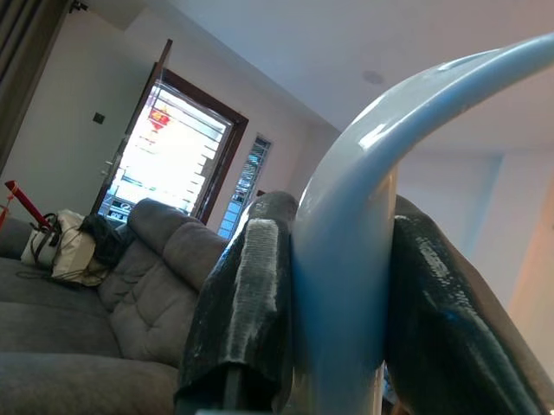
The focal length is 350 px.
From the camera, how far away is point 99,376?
843 millimetres

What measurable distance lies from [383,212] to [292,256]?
0.74 inches

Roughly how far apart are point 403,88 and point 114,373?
101.3 cm

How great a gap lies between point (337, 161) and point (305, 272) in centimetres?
2.2

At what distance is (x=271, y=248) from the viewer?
6.4 cm

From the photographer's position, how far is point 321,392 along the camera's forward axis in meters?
0.069

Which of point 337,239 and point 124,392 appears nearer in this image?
point 337,239

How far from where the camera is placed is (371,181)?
61 mm

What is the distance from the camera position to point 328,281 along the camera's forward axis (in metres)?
0.065

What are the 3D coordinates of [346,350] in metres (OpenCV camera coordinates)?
(0.013, 0.029, 0.068)

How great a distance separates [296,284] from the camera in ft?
0.216

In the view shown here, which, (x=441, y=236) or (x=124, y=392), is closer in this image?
(x=441, y=236)

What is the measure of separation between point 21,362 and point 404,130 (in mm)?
1076

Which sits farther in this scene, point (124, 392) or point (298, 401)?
point (124, 392)

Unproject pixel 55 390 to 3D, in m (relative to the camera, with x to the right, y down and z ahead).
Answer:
(-0.505, 0.429, 0.795)

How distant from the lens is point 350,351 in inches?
2.69

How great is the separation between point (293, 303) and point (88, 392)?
966 millimetres

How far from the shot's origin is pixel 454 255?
0.063 meters

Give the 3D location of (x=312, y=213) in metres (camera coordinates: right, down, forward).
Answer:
(0.006, 0.002, 0.065)

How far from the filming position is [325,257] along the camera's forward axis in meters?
0.064
